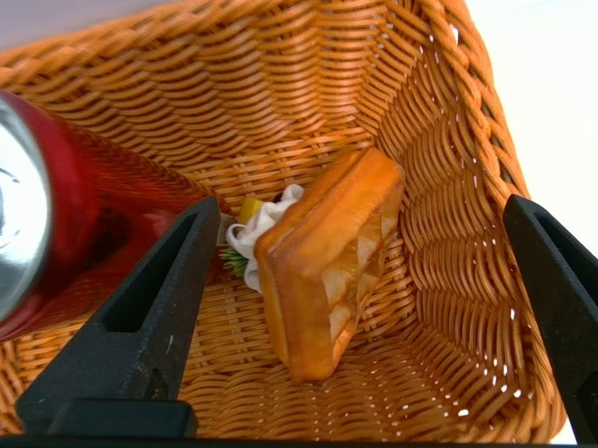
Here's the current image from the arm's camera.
<question>How far back from the lens is the cake wedge at (328, 261)? [cm]</question>
<answer>16.7 centimeters</answer>
<question>Report the depth value at the surface at (199, 375). [cm]</question>
<answer>23.0 centimeters</answer>
<question>does the surface at (367, 409) sit further than 9 centimeters away from the lens
(Y/N)</question>
<answer>Y</answer>
<question>What depth would a depth sensor at the camera report for the surface at (368, 346)? [cm]</question>
<answer>21.8 centimeters</answer>
<question>distance camera the surface at (268, 158)
[cm]</question>
<answer>22.9 centimeters</answer>
<question>What is the direct line distance between the surface at (268, 158) and the cake wedge at (328, 261)? [cm]</question>
<answer>8.7 centimeters</answer>
<question>What depth would a depth sensor at the camera report for the basket floor at (383, 308)? [cm]</question>
<answer>22.2 centimeters</answer>
<question>How far is the surface at (539, 74) from me, looking through this camera? [cm]</question>
<answer>23.2 centimeters</answer>
